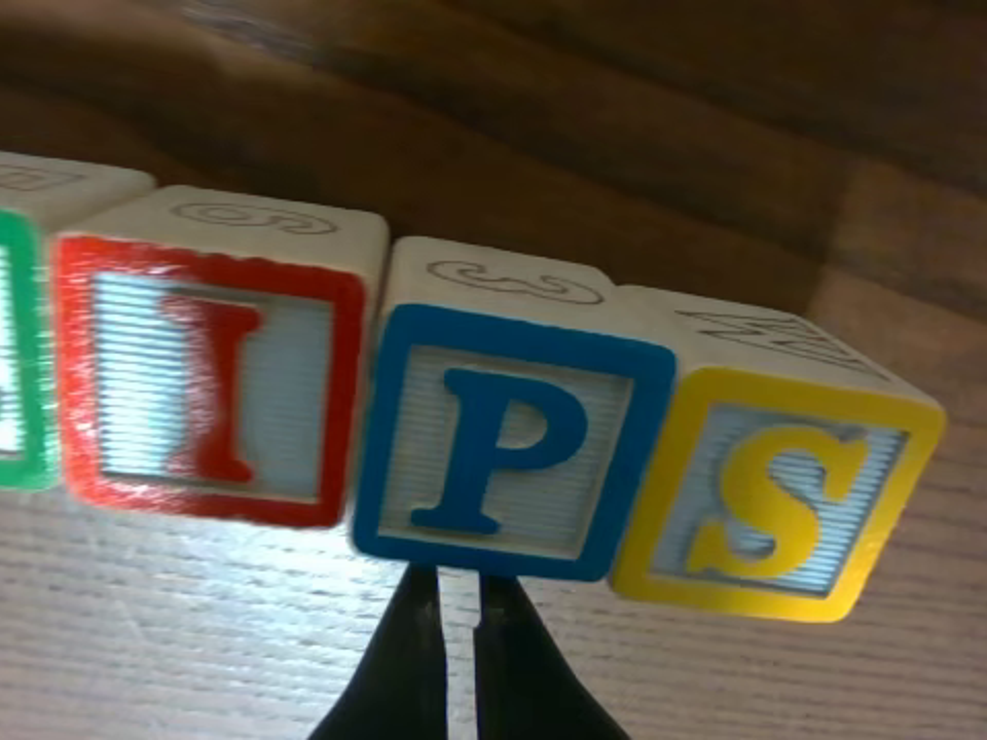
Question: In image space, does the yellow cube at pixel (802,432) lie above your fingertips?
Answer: yes

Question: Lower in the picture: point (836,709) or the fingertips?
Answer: point (836,709)

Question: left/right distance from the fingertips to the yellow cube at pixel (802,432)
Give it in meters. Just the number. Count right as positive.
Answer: +0.04

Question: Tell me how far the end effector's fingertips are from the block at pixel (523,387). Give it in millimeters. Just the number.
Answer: 45

